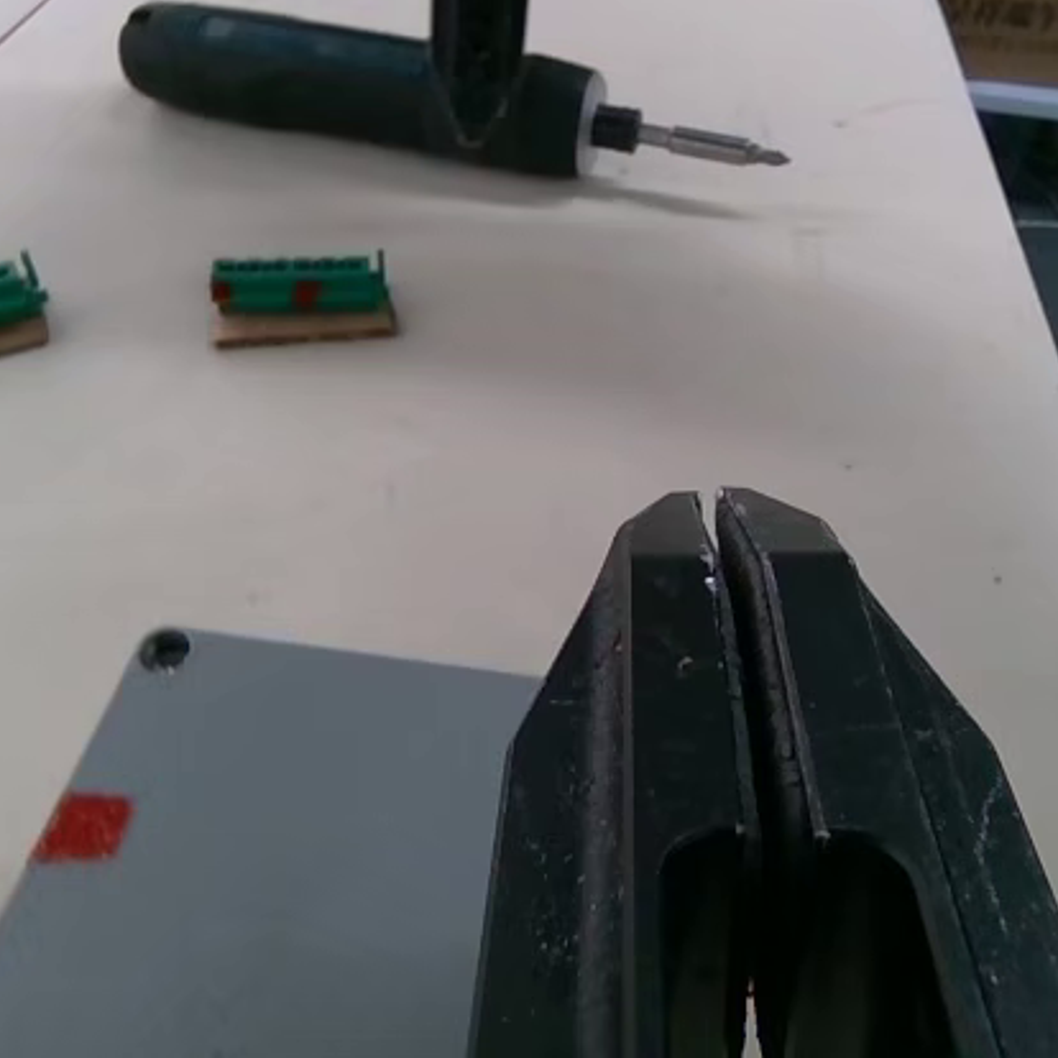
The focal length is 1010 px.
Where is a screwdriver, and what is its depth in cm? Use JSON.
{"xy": [246, 67], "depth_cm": 34.3}
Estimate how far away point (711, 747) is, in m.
0.06
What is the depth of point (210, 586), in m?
0.23
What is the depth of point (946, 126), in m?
0.41
